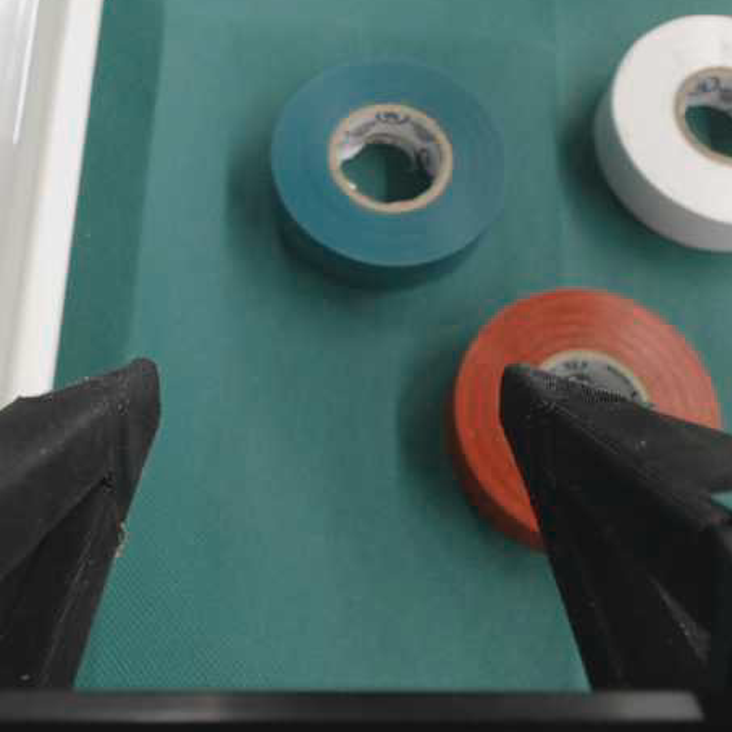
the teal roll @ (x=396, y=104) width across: 6.7 centimeters.
